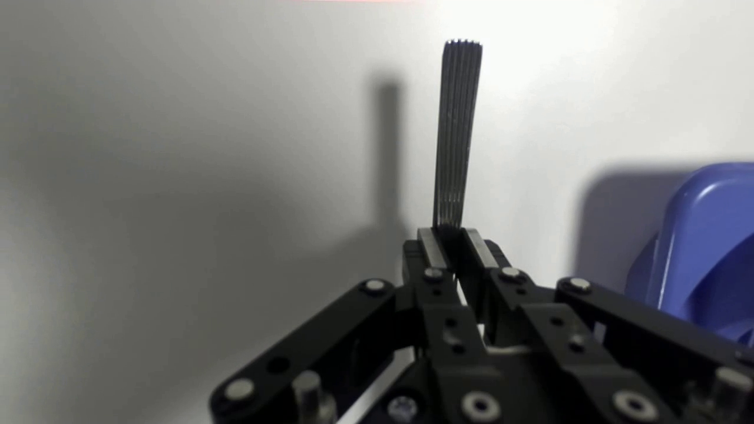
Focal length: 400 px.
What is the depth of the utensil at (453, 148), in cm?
14.8
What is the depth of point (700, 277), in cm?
17.3
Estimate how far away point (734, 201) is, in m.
0.163
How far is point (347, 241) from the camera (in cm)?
20.6
